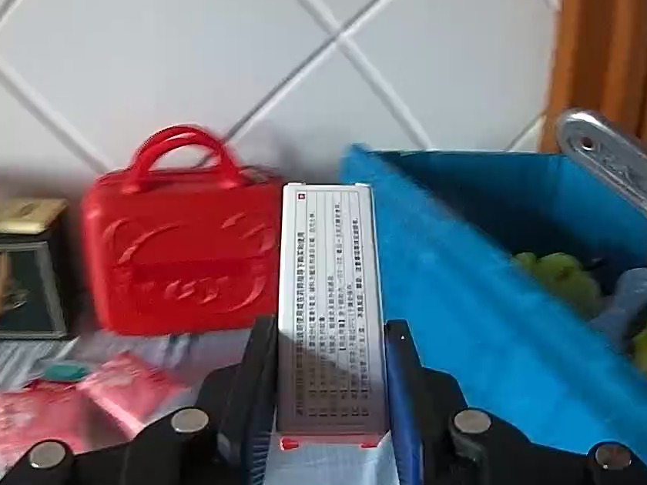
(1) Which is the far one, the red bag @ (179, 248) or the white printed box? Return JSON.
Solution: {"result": "red bag"}
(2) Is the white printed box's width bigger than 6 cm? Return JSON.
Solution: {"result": false}
